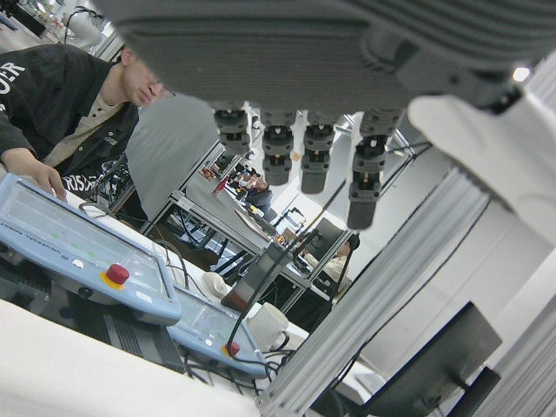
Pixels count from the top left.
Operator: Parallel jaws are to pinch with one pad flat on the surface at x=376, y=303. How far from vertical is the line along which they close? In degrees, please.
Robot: 84
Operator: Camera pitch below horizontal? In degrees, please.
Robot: 4
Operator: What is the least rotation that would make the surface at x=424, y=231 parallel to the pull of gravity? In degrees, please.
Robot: 4
